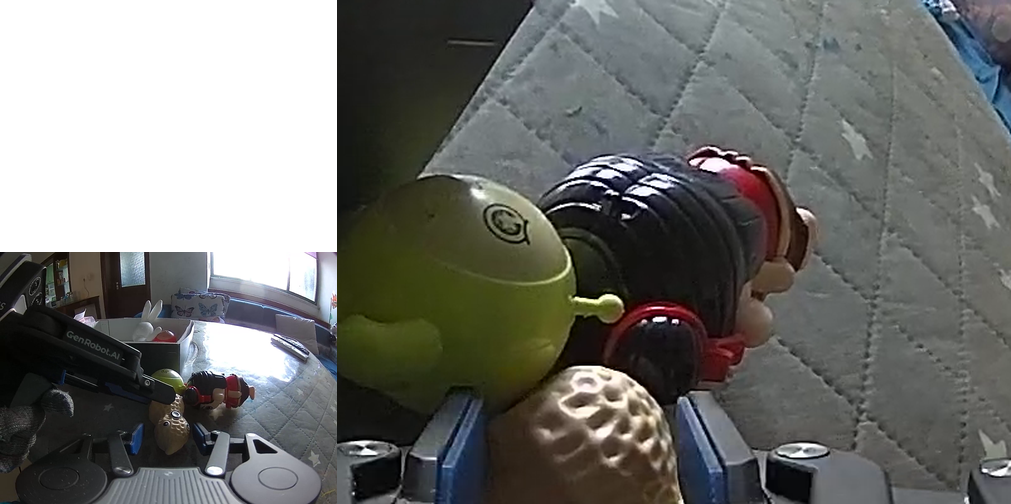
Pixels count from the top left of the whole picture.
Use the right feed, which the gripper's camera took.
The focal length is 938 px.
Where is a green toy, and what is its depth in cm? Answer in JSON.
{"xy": [451, 296], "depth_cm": 16.4}
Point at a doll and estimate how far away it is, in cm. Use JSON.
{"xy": [678, 258], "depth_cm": 20.5}
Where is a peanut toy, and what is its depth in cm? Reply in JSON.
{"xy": [603, 496], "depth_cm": 15.2}
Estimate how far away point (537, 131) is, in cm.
28.0
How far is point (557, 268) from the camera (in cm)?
17.3
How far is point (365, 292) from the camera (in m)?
0.167
